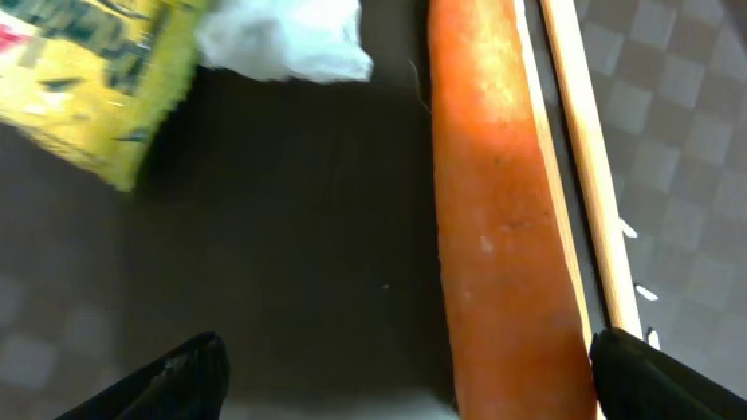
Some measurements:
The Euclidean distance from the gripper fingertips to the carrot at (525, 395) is 1 inch.
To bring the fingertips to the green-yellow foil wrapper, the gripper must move 3 inches left, 3 inches up and 2 inches forward.
